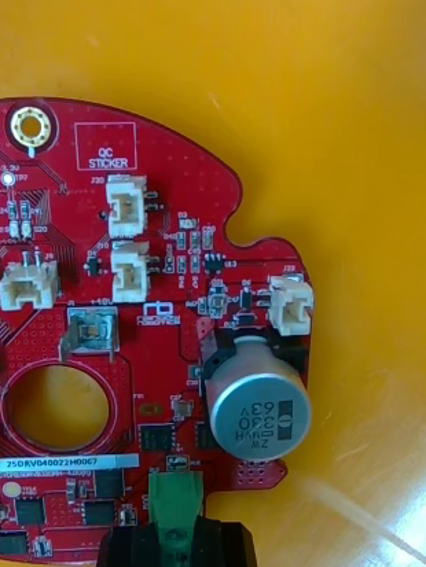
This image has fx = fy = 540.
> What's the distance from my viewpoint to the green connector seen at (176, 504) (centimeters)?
9.9 cm
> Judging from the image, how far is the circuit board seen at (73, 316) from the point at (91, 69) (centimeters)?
4.4 cm
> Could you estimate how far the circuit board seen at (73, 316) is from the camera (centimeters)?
9.1 cm
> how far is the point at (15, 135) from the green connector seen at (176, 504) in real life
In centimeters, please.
7.0 cm
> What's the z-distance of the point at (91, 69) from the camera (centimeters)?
9.5 cm
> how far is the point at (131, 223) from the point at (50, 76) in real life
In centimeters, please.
3.3 cm
